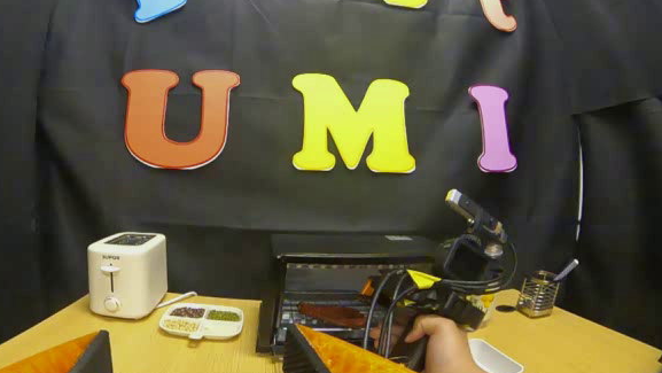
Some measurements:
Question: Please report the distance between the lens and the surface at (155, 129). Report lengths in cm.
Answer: Roughly 79.3 cm.

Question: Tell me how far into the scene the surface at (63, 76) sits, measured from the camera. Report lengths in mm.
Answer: Roughly 705 mm.

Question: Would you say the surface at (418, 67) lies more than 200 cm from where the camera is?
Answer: No.

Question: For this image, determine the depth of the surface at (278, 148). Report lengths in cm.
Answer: Roughly 87.3 cm.

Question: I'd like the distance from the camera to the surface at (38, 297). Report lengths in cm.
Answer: Roughly 67.5 cm.

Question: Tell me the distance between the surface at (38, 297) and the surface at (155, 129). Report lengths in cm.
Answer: Roughly 59.9 cm.

